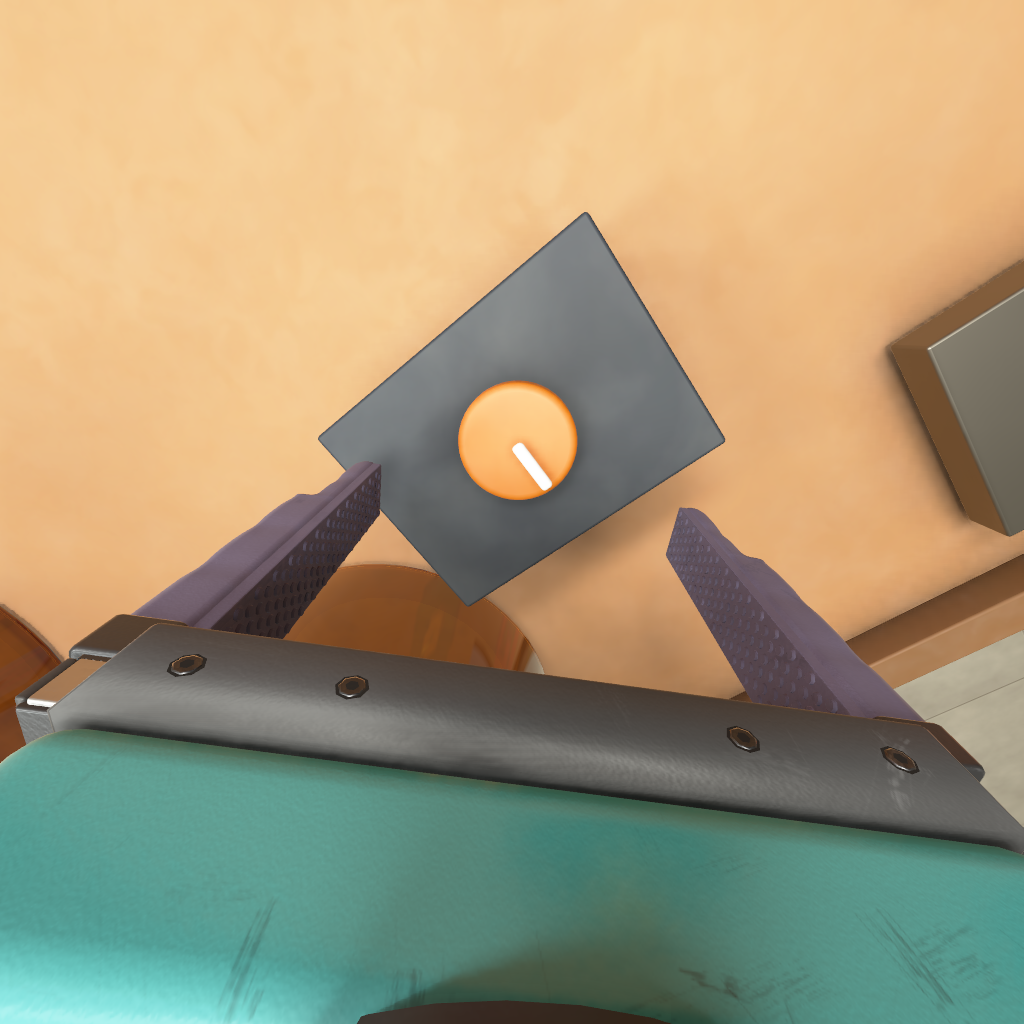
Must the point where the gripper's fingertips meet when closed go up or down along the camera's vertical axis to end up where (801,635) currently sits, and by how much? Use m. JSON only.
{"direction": "down", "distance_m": 0.032}

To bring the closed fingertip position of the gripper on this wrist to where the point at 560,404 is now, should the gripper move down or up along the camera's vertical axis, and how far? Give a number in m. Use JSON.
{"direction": "up", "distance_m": 0.048}

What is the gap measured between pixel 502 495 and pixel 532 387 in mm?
52

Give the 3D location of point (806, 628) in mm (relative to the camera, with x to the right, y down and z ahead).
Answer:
(77, 30, 123)

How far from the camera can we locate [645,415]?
0.222m

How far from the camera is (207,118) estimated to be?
0.262 metres

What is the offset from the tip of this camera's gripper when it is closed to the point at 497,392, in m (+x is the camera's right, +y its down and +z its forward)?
(-0.013, -0.053, 0.003)

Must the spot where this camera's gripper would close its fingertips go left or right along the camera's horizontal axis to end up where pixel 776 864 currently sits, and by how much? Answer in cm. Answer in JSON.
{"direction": "right", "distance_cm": 2.3}

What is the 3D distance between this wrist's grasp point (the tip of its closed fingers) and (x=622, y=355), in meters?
0.082

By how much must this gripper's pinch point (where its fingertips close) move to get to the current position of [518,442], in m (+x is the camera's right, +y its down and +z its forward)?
(-0.004, -0.031, 0.010)

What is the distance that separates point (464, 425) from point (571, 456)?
0.169ft

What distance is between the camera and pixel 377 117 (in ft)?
0.850

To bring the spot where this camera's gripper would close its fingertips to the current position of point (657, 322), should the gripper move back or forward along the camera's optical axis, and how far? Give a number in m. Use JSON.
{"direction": "forward", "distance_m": 0.082}

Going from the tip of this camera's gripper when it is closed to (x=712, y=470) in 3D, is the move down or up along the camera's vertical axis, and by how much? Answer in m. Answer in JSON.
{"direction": "up", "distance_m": 0.028}

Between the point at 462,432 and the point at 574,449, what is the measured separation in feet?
0.172

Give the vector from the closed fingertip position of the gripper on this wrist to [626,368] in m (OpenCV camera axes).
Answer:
(0.045, -0.065, 0.007)

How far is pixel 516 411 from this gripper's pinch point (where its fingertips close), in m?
0.045

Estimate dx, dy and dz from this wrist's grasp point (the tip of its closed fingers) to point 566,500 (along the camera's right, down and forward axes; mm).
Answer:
(21, -5, 31)

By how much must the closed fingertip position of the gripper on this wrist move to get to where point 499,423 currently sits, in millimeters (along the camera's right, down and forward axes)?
(-12, -40, 7)

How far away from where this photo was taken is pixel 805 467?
0.319 metres
